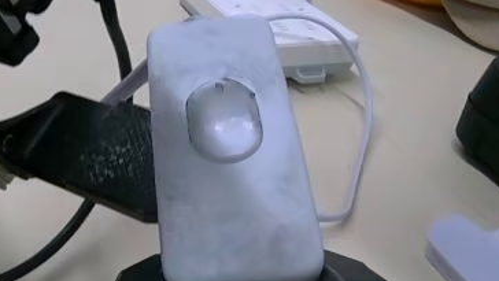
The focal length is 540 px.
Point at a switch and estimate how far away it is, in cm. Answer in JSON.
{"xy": [228, 159], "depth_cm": 9.2}
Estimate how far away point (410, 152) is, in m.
0.352
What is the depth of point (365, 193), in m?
0.315
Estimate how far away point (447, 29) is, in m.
0.520
